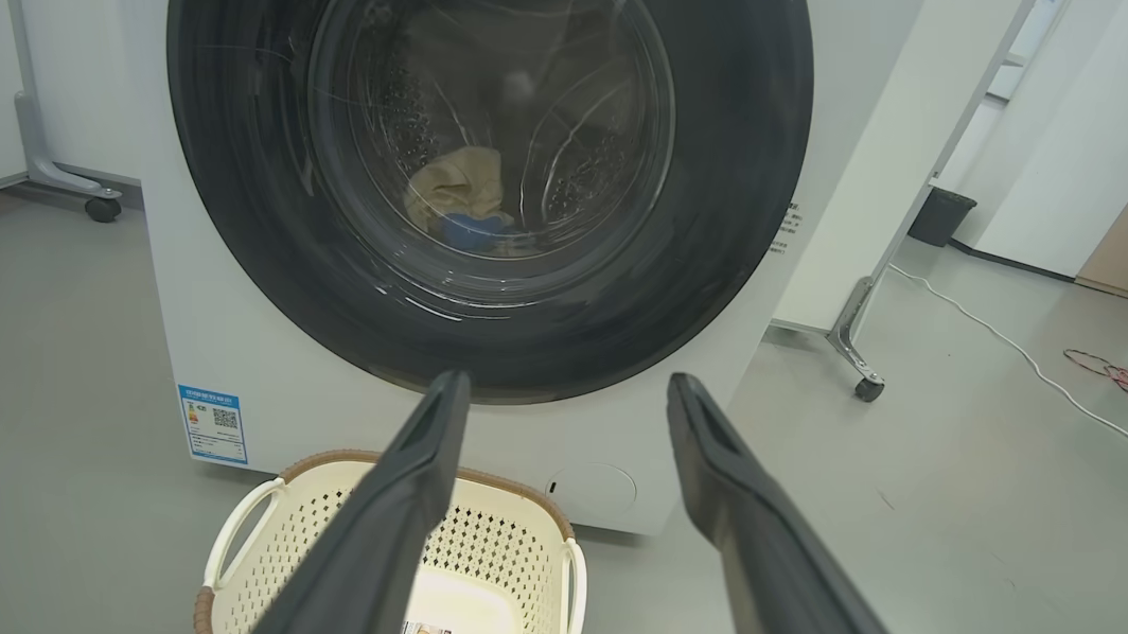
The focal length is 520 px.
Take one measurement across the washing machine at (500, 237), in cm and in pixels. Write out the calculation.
Real span ≈ 58.2 cm
Opposite edges: (151, 237), (806, 237)
Apparent span = 806 − 151 = 655 px
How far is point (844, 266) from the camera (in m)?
1.20
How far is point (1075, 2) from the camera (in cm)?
282.0
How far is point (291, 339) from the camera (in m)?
0.51
